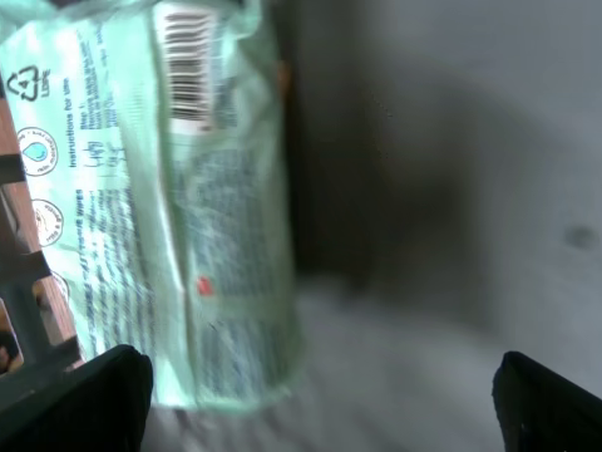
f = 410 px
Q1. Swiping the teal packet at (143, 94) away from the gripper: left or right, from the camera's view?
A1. Left.

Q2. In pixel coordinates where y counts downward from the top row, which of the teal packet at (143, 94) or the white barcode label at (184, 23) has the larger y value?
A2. The teal packet.

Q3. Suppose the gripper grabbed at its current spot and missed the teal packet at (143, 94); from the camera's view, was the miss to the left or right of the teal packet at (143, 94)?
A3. Right.

